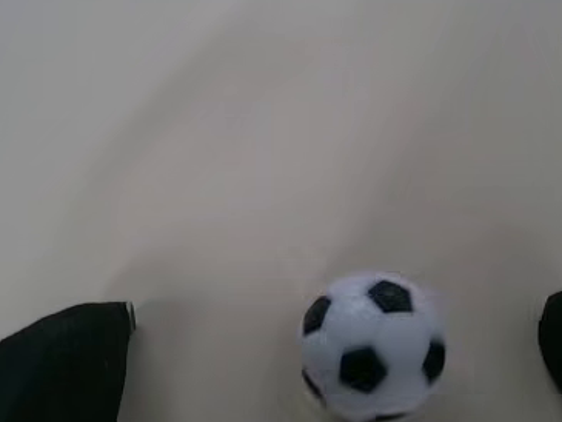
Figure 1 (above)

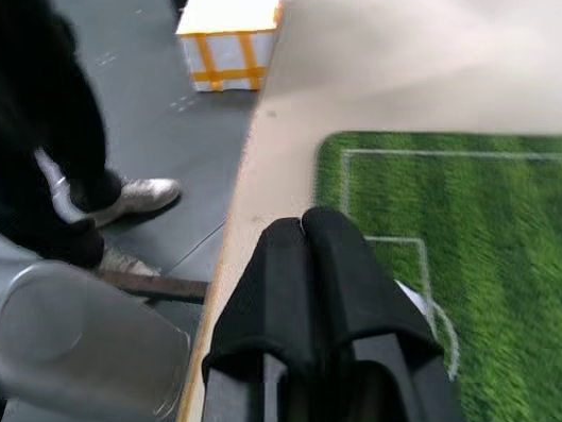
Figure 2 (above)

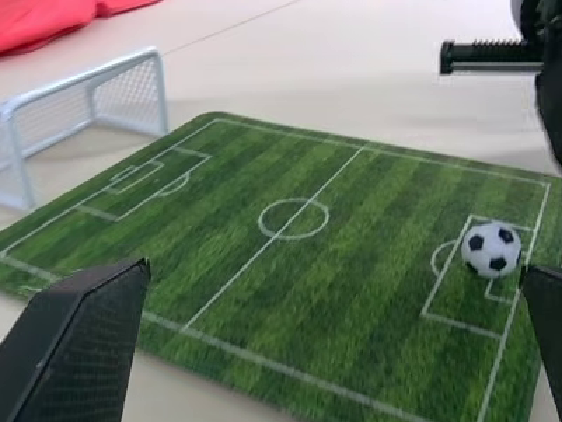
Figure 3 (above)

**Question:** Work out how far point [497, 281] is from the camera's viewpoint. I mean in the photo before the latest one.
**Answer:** 151 millimeters

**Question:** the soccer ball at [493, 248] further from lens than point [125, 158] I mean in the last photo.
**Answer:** No

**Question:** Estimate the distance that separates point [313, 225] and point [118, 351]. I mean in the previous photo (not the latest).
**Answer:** 306 millimeters

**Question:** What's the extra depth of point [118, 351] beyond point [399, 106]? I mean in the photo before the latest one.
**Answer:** 118 millimeters

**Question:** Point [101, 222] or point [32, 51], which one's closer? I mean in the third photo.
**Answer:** Point [101, 222]

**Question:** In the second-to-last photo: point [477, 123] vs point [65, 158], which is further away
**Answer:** Point [65, 158]

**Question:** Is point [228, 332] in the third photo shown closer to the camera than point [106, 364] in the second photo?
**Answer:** Yes

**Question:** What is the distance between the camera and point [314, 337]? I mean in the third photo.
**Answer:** 186 millimeters

